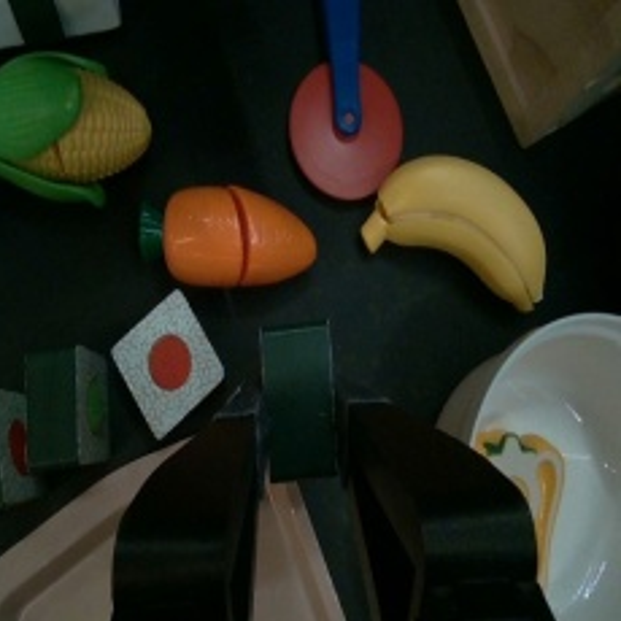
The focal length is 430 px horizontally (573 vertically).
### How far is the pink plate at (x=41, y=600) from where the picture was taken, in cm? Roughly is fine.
~18 cm

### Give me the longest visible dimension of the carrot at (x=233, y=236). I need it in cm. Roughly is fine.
~6 cm

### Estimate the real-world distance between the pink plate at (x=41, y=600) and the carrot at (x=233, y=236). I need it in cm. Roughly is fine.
~14 cm

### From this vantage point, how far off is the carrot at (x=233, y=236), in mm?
~172 mm

